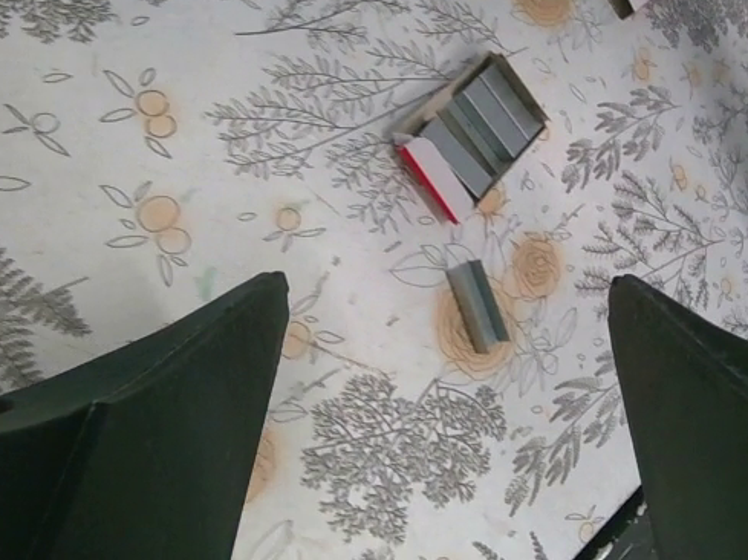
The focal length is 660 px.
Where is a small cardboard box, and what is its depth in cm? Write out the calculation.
Pixel: (485, 98)
Edges: (439, 92), (504, 173)
Span in the image = √((504 - 439)² + (173 - 92)²) = 104 px
Real span ≈ 4.4 cm
Depth = focal length · real span / span in the image = 660 · 4.4 / 104 = 27.9 cm
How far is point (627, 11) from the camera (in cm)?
36.4
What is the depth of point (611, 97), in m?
0.34
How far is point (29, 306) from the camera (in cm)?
18.5
